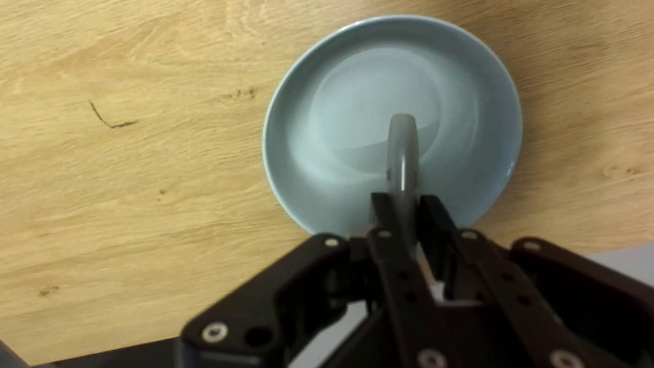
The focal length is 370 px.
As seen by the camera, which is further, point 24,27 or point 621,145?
point 621,145

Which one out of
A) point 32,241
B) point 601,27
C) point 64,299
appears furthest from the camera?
point 64,299

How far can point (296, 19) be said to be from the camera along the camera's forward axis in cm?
28.1

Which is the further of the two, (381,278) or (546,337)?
(381,278)

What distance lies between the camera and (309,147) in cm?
31.9

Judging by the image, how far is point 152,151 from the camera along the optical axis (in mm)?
337

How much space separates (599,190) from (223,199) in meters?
0.35

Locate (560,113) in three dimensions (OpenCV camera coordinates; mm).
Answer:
(191, -60, 311)

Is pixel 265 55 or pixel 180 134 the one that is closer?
pixel 265 55

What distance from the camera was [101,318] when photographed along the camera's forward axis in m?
0.45

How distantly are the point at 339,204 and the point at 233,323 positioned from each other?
23.7 cm

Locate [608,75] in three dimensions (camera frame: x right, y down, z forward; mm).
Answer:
(219, -86, 295)

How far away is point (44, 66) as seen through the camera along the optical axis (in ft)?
0.98

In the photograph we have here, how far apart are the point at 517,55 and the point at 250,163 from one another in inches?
9.33

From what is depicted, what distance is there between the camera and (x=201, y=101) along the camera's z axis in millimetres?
313

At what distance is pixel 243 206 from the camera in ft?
1.20

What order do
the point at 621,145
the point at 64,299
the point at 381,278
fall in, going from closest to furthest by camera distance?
1. the point at 381,278
2. the point at 621,145
3. the point at 64,299

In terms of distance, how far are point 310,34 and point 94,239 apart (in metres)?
0.30

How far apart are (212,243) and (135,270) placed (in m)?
0.10

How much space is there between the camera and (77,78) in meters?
0.30

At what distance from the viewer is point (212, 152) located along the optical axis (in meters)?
0.34

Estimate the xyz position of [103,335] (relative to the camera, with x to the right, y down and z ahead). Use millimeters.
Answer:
(-280, 185, 464)

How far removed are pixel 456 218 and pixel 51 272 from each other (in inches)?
16.82
